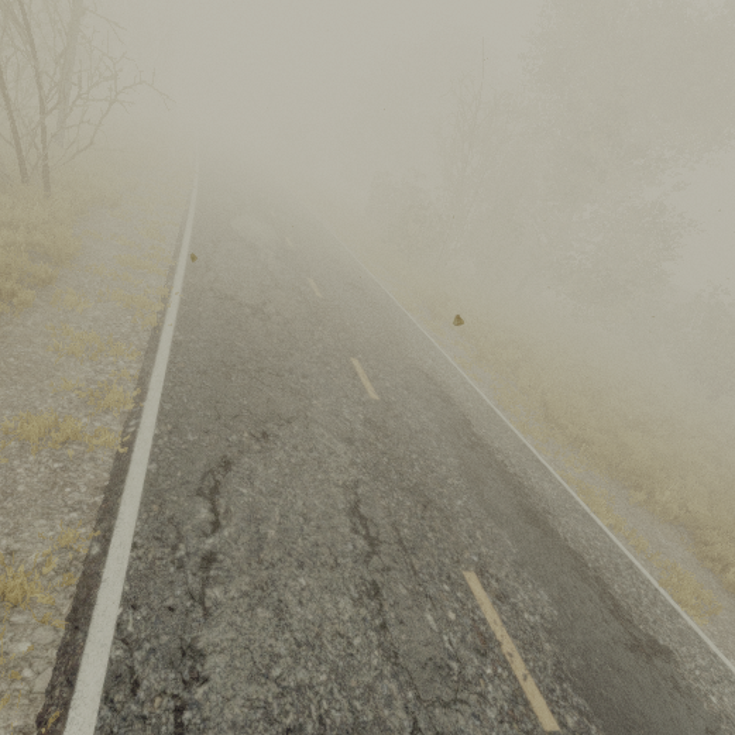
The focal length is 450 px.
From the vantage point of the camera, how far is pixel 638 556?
785 centimetres

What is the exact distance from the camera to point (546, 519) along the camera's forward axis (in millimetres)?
7152

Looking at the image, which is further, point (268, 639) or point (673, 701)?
point (673, 701)

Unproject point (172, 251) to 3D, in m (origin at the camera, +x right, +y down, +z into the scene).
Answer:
(-5.05, -3.01, 11.19)

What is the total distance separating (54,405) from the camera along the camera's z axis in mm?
5067

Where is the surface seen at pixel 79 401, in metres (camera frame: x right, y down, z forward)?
(-3.53, 0.40, 5.30)

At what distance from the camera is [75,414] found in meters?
5.10

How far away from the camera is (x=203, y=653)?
3.38 m

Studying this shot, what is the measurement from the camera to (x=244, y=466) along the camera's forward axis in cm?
527

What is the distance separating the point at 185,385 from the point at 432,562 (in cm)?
392

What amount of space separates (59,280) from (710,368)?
93.8 ft

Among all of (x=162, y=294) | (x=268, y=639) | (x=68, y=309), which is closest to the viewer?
(x=268, y=639)

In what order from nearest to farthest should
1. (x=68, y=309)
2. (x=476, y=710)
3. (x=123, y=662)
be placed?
1. (x=123, y=662)
2. (x=476, y=710)
3. (x=68, y=309)

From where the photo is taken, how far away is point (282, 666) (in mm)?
3545

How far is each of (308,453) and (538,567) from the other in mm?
3217

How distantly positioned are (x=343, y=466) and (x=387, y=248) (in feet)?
65.6

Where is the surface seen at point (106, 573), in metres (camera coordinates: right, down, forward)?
(-2.12, 1.66, 3.59)

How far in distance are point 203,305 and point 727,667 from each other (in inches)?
374

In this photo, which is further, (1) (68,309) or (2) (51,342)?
(1) (68,309)

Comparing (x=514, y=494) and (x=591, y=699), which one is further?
(x=514, y=494)

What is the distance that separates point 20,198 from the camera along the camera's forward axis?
904 cm
